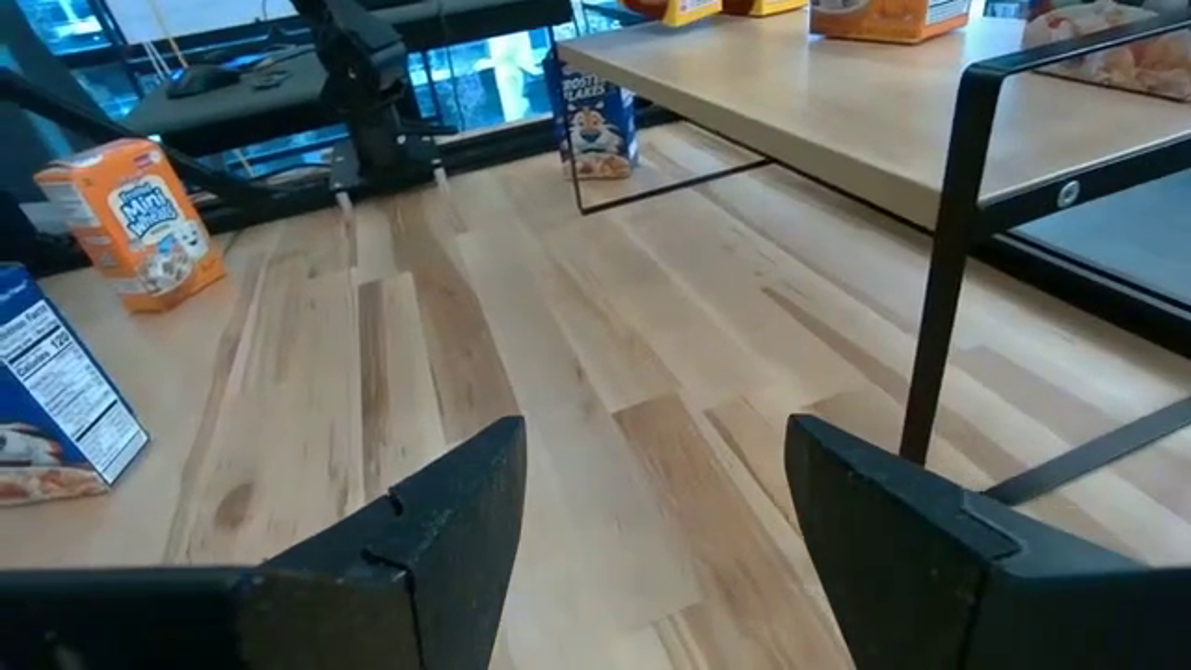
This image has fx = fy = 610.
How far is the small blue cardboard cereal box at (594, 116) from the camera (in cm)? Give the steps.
Real span ≈ 7.7 cm
Edge pixels: (555, 121), (633, 113)
Span in pixels = √((633 − 555)² + (121 − 113)²) = 78 px
Distance = focal length × real span / span in pixels = 610 × 7.7 / 78 = 60.2 cm
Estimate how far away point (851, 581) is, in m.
0.083
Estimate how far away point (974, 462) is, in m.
0.270
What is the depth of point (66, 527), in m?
0.312
